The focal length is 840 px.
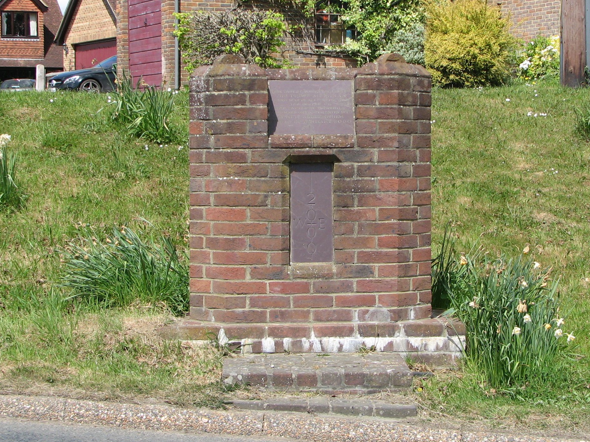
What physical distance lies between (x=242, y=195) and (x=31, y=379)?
187 cm

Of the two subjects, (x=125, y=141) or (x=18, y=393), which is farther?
(x=125, y=141)

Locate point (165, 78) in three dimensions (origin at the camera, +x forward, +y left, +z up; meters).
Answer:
(18.54, 2.86, 3.17)

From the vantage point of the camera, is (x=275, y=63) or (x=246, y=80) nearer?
(x=246, y=80)

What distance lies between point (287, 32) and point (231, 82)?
536 inches

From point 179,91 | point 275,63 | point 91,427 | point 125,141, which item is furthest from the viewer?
point 275,63

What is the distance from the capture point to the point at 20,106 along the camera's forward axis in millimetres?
12402

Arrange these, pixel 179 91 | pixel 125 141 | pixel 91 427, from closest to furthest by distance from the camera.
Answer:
pixel 91 427, pixel 125 141, pixel 179 91

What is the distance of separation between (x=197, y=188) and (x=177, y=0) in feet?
43.4

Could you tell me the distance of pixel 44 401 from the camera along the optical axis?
5339 mm

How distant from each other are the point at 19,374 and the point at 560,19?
13.1 metres

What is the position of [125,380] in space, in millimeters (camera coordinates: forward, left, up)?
(5609, 1114, -1050)

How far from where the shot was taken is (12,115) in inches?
473

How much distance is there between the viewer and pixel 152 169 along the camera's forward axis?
1029 centimetres

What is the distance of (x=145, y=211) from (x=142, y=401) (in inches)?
161

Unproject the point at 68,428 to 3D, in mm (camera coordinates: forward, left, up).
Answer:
(5121, 1355, -1242)

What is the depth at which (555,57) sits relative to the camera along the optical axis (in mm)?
18705

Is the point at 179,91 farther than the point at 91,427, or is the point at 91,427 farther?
the point at 179,91

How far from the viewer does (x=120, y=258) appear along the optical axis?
7.03 metres

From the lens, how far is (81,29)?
120ft

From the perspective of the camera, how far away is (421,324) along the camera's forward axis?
19.5 feet

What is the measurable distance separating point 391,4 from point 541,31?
4.11 metres

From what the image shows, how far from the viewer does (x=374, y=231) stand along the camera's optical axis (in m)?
5.88
